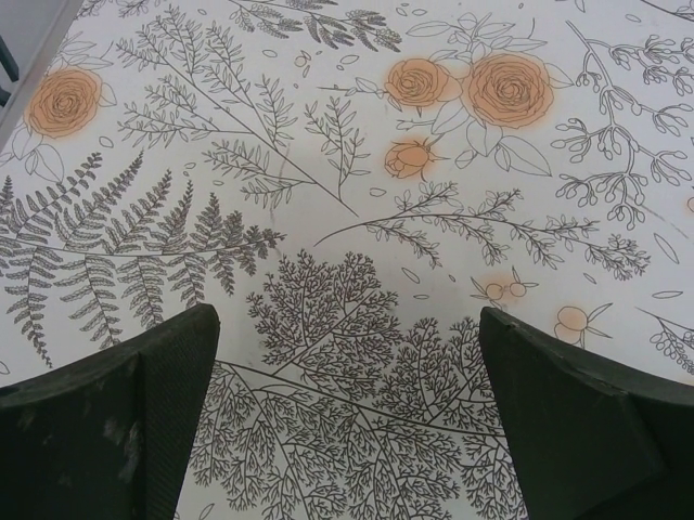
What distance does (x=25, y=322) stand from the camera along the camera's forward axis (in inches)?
7.30

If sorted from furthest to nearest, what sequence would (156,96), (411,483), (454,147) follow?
1. (156,96)
2. (454,147)
3. (411,483)

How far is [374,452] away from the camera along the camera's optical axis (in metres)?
0.16

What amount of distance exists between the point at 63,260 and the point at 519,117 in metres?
0.21

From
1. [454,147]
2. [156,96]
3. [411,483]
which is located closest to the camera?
[411,483]

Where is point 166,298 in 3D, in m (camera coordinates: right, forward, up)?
(-0.076, 0.182, -0.016)

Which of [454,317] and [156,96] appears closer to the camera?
[454,317]

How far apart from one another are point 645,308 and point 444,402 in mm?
85

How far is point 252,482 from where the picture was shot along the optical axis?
0.16 metres

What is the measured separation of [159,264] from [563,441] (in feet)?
0.54

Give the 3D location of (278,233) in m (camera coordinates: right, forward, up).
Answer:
(-0.028, 0.184, 0.012)

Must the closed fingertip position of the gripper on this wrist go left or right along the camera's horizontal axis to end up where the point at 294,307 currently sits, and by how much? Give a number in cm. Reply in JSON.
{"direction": "left", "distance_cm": 2.1}

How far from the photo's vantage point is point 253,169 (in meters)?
0.19

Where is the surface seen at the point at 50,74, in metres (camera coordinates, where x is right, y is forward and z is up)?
(-0.155, 0.222, 0.099)

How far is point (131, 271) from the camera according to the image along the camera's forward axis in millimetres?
187

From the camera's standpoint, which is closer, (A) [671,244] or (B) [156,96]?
(A) [671,244]

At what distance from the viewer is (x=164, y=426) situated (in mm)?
108

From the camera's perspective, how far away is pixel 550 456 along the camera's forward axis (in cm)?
9.4

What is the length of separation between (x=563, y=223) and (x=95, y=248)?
20.3cm

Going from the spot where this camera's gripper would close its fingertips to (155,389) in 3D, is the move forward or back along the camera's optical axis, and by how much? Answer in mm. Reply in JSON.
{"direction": "back", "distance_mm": 47}

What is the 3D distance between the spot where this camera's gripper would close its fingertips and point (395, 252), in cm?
4.1

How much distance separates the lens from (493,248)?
0.17 m

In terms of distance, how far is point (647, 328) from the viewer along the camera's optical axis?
0.520 feet

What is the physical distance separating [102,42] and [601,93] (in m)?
0.25

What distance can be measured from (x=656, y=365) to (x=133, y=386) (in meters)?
0.17

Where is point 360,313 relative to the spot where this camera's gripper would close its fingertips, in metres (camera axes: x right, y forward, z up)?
(0.006, 0.022, -0.003)
